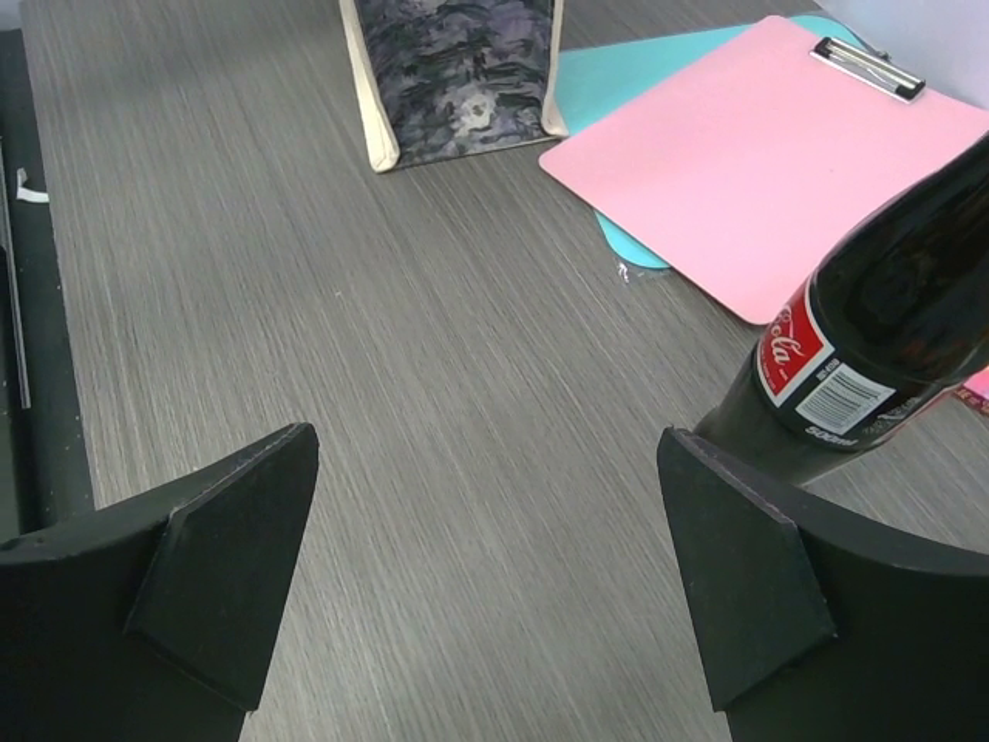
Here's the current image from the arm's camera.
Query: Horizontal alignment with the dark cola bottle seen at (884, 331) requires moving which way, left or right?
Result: right
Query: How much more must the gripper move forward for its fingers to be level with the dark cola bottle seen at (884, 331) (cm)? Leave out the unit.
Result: 4.6
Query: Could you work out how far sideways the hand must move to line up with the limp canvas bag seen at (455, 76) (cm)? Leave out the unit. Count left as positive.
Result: 3.0
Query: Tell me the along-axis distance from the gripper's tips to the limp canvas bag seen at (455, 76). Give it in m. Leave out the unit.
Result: 0.373
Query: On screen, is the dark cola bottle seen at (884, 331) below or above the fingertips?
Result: above
